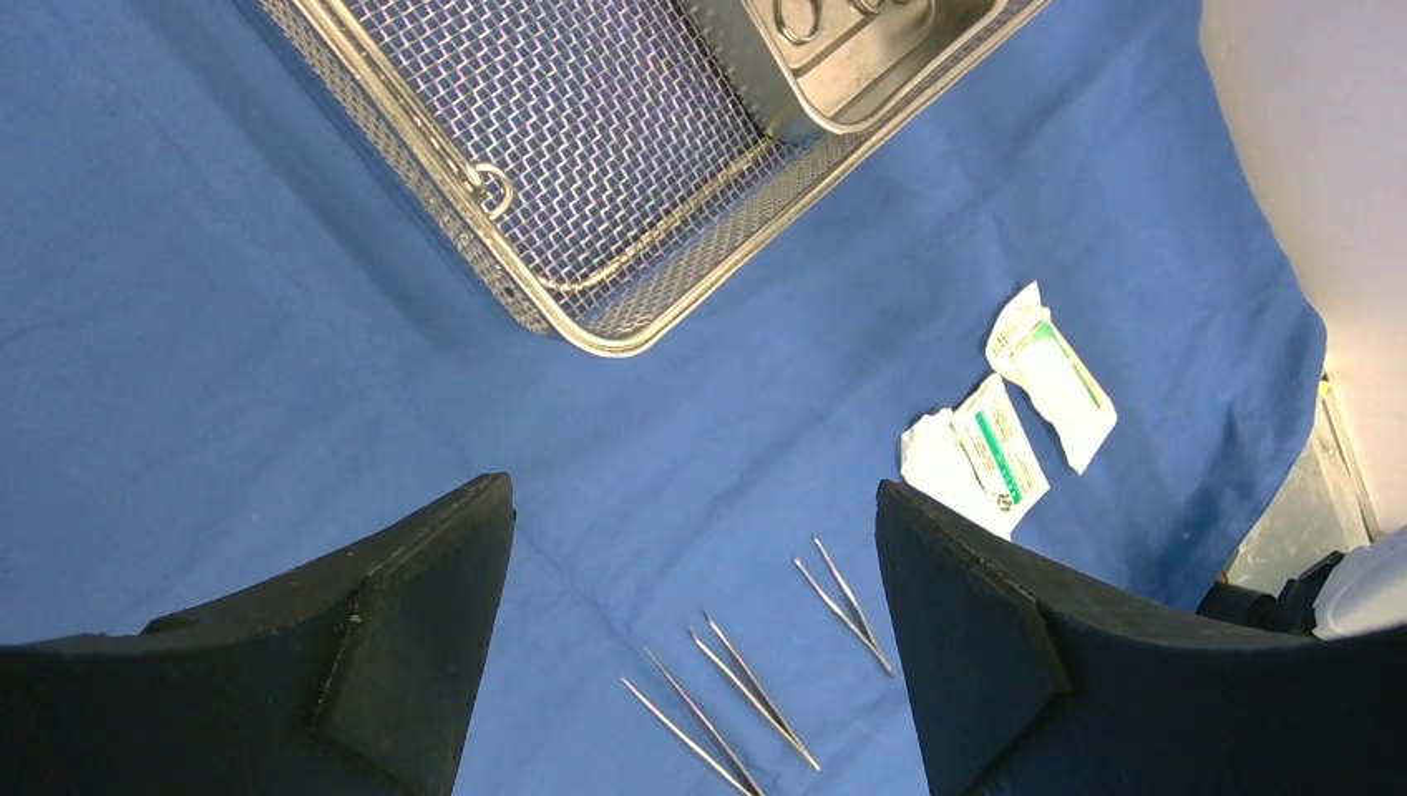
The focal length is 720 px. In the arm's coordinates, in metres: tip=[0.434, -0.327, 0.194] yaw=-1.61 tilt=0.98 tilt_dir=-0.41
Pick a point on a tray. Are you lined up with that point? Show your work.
Tray: pixel (550, 111)
Where the gripper would land if it went straight down: (502, 449)
Error right in the image ≈ 0.016 m
Error up in the image ≈ 0.141 m
Image right, in the arm's axes = (cos(yaw), sin(yaw)) = (cos(-1.61), sin(-1.61)) = (-0.039, -0.999)
Image up, in the arm's axes = (-sin(yaw), cos(yaw)) = (0.999, -0.039)
Move = error right × image right + error up × image up = 0.016 × (-0.039, -0.999) + 0.141 × (0.999, -0.039) = (0.140, -0.021) m
New position = tip + move = (0.434, -0.327) + (0.140, -0.021) = (0.574, -0.348) m
Length of the move = √(0.140² + (-0.021)²) = 0.142 m
Lined up (within 0.02 m)? 0.142 ≥ 0.02, so no
